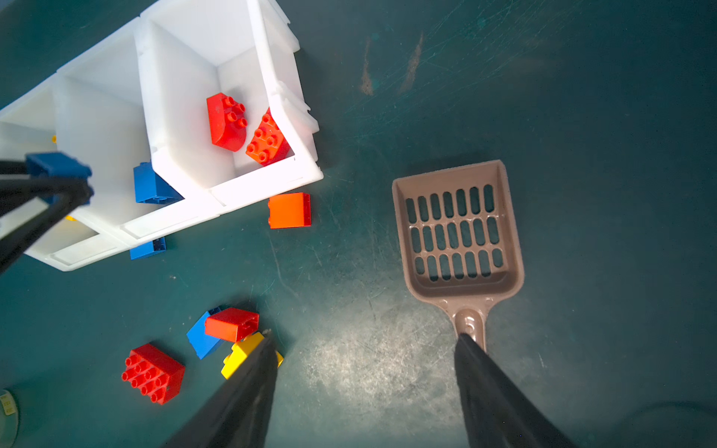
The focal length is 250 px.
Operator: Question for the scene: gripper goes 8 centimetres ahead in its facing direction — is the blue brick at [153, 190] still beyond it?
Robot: yes
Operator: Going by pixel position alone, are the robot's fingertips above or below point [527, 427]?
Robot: above
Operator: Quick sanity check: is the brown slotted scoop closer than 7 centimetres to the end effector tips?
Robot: no
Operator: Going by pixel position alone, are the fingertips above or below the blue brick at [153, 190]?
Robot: below
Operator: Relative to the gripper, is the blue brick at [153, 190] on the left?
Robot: yes
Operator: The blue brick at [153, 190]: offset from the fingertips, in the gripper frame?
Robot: left 22.3 centimetres, down 2.2 centimetres, forward 19.5 centimetres
